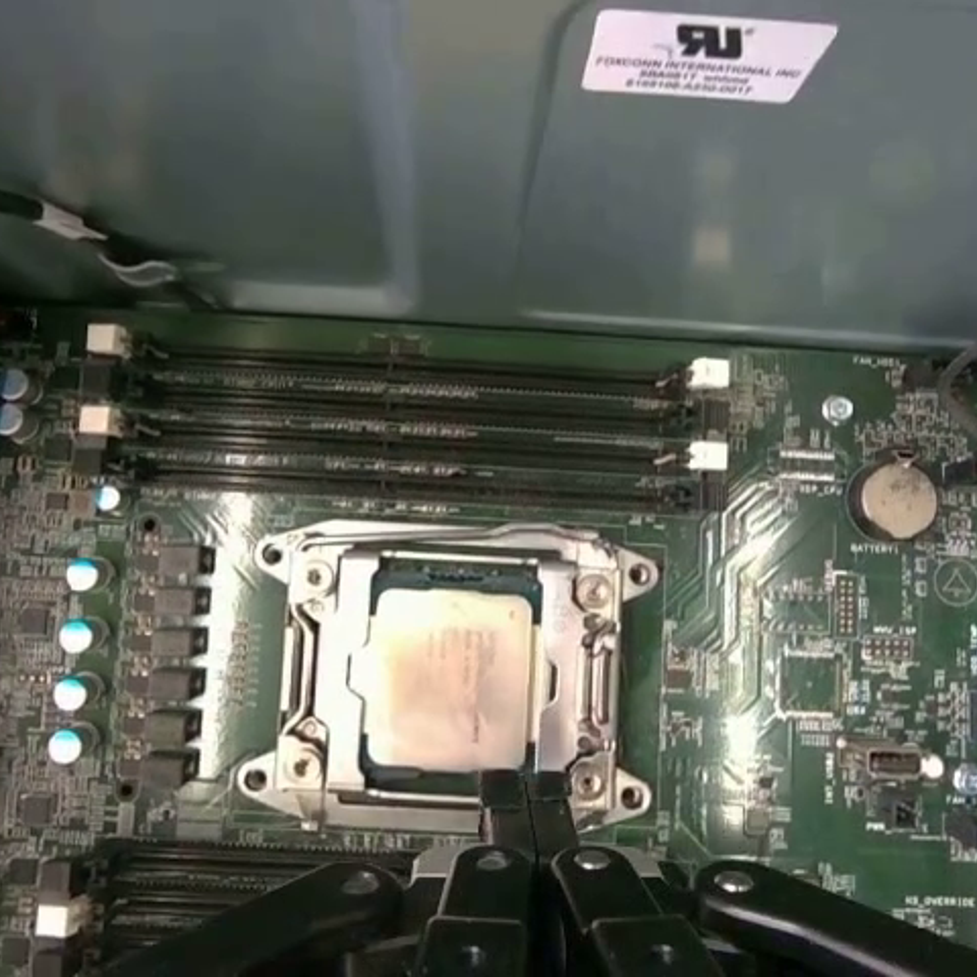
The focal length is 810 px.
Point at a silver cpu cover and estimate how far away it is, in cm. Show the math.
Pixel: (426, 680)
Edges: (444, 832), (450, 526)
Span in the image = √((450 − 444)² + (832 − 526)²) = 306 px
Actual span ≈ 7.5 cm
Distance = focal length × actual span / span in the image = 810 × 7.5 / 306 = 19.9 cm
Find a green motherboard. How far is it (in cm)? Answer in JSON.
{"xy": [807, 701], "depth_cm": 20.6}
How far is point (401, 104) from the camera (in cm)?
12.1
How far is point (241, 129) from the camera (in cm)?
13.4
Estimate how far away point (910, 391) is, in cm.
21.5
